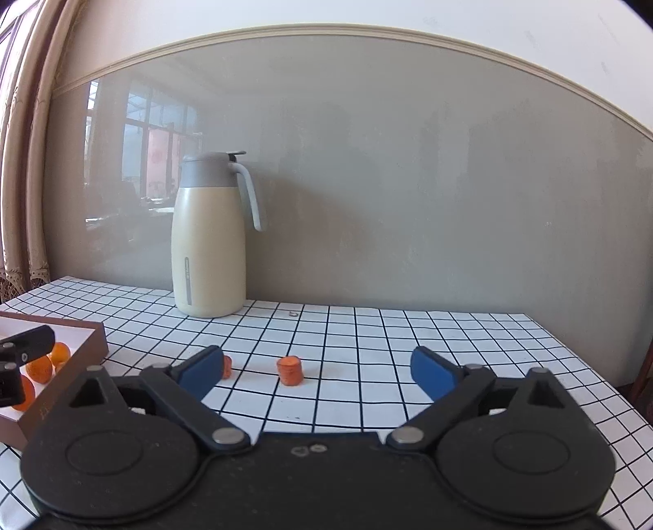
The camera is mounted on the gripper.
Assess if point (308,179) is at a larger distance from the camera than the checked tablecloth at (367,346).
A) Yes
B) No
A)
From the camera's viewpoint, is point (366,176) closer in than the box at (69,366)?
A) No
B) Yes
A)
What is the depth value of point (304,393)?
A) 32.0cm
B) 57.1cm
A)
